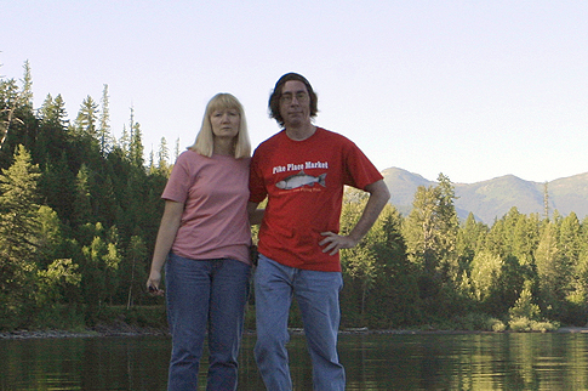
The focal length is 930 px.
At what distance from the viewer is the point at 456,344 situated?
39.4m

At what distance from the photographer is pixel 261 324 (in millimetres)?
6275

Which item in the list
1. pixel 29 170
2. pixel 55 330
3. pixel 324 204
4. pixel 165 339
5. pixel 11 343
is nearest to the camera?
pixel 324 204

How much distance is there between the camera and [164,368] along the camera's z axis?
18514 millimetres

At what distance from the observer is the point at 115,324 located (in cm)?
6094

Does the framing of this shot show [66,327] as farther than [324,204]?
Yes

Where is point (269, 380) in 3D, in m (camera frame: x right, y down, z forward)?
(-0.17, 1.28, 6.43)

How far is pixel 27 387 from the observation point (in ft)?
42.3

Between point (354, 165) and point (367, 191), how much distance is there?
0.99ft

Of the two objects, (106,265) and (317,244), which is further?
(106,265)

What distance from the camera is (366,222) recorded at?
6.53m

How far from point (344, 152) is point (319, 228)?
1.78ft

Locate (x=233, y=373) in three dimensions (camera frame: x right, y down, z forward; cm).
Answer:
(-42, 123, 642)

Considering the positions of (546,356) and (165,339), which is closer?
(546,356)

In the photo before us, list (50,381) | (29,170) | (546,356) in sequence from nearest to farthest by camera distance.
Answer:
1. (50,381)
2. (546,356)
3. (29,170)

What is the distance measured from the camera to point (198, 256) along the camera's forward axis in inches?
242

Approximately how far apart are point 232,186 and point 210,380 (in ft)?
4.52

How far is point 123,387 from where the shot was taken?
13105 mm

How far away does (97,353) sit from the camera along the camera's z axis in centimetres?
2633

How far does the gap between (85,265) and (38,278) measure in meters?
8.37

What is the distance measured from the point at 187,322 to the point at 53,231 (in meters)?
62.0

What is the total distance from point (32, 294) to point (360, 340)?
21487mm

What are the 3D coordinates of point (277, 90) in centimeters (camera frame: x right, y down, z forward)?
(-12, -72, 645)
